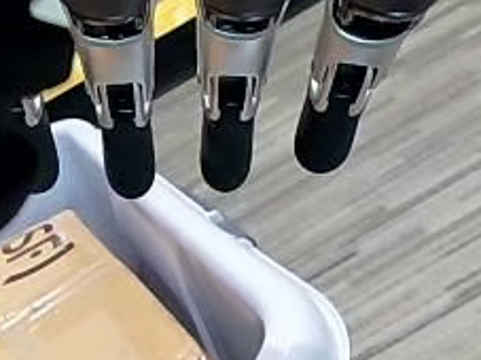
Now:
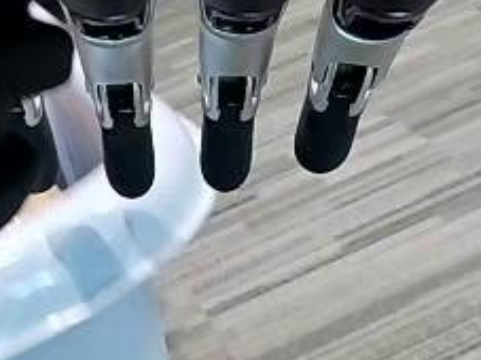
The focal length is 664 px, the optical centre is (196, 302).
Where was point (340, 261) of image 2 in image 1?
[453, 314]
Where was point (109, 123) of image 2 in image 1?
on the gripper
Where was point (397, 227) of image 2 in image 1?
out of view
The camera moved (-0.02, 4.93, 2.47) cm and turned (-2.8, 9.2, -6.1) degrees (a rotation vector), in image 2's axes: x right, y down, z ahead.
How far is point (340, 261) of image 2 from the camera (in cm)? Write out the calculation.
Match in image 1: (453, 314)
Lens distortion: small
With the camera's turn undone = (453, 314) rotated by (2.8, -9.2, 6.1) degrees = (336, 302)
Shift in y = 302 − 261 = 41 px
Pixels from centre = 302 − 302 = 0 px
Depth = (focal length × move down − pixels from centre × move ahead) / shift = (664 × 4.93 − 0 × 2.47) / 41 = (3273.52 − 0) / 41 = 3273.52 / 41 = 79.8 cm
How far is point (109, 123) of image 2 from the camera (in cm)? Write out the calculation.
Match in image 1: it moves with the camera, so can't triangulate
Estimated depth ≈ 15.8 cm
